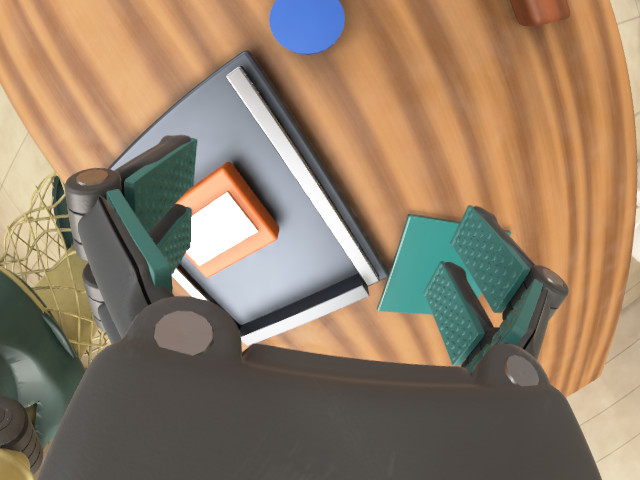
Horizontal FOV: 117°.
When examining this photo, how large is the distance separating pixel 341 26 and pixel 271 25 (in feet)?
0.17

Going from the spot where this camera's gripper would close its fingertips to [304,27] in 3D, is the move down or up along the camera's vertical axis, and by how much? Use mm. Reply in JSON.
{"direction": "up", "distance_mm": 149}

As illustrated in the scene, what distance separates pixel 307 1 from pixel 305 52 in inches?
1.60

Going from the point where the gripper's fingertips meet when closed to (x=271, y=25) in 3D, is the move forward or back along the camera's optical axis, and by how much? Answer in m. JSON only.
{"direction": "forward", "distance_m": 0.065}

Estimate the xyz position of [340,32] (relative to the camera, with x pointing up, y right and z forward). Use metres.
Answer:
(0.154, 0.015, 0.198)

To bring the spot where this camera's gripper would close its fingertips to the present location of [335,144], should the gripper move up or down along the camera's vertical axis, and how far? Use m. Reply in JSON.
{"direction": "up", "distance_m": 0.077}

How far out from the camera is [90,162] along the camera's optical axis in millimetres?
266

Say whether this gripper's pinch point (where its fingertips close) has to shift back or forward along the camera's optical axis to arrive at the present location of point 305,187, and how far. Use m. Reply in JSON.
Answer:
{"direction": "forward", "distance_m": 0.134}

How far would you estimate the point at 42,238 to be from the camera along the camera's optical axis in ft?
4.01

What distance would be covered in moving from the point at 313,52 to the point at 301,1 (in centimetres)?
4.2

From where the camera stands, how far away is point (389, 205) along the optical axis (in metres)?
0.30

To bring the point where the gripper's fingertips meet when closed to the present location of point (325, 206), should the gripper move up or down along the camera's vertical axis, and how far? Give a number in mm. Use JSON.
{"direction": "up", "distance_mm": 23}

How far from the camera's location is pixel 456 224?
302 millimetres

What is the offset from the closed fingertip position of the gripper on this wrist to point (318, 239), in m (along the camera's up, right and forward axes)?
(-0.006, -0.004, 0.172)

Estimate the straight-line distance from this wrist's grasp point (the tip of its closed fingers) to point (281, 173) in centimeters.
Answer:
15.1

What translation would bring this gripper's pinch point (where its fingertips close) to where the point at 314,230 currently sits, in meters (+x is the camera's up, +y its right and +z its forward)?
(0.003, -0.008, 0.167)

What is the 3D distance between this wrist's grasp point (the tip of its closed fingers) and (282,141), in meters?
0.14

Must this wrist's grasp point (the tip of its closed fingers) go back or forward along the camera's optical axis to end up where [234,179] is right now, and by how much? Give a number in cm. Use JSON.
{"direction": "forward", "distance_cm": 11.9}

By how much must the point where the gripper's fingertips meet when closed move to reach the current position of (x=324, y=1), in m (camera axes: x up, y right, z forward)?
(0.168, 0.001, 0.055)

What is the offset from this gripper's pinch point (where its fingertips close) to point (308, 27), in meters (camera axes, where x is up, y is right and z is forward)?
(0.149, -0.011, 0.065)
